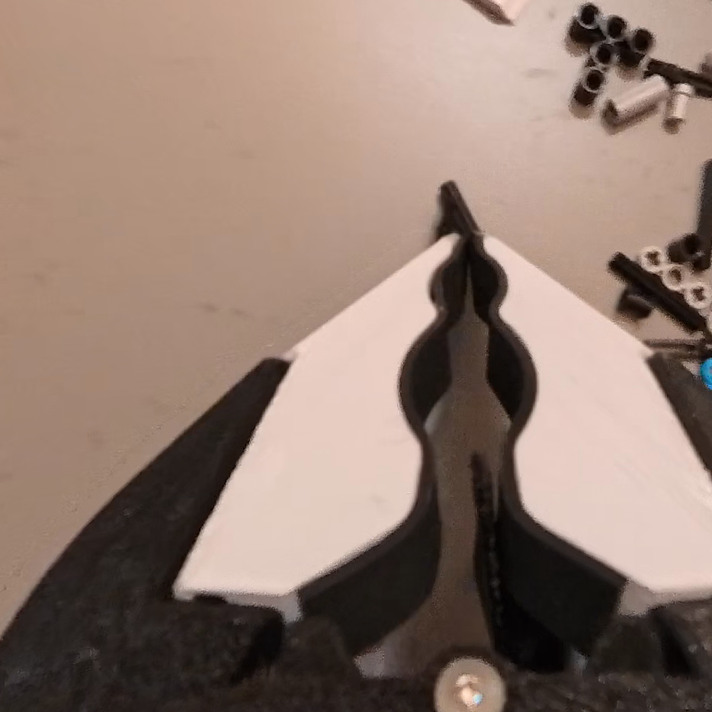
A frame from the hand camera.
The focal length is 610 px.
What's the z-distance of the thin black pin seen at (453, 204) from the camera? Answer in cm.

15.6

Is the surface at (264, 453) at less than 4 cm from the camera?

No

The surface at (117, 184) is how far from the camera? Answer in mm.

164

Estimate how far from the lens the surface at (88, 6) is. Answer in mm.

164

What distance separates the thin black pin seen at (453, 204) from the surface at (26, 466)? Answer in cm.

11.9

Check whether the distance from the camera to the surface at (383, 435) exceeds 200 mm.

No

